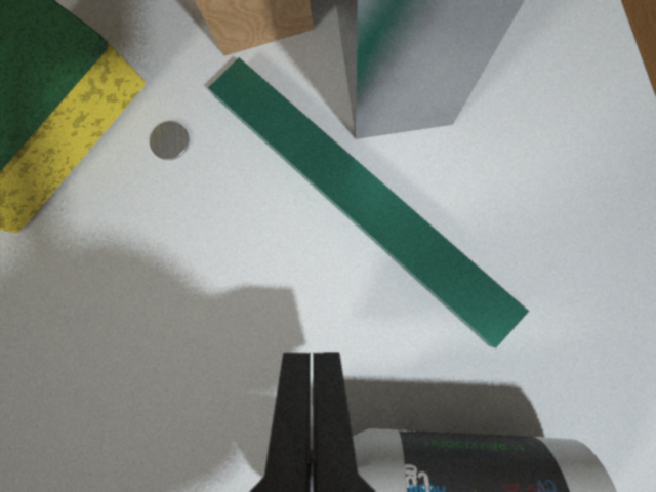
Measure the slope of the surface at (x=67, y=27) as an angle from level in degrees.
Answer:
0
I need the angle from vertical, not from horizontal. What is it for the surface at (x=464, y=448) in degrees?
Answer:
20
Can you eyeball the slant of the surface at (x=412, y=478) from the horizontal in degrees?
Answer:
42
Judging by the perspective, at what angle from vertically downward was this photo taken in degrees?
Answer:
9
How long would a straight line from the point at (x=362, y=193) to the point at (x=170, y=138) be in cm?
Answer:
10
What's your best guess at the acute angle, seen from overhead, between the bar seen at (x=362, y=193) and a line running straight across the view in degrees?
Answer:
43
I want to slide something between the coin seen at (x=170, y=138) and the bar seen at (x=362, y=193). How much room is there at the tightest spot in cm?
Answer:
2
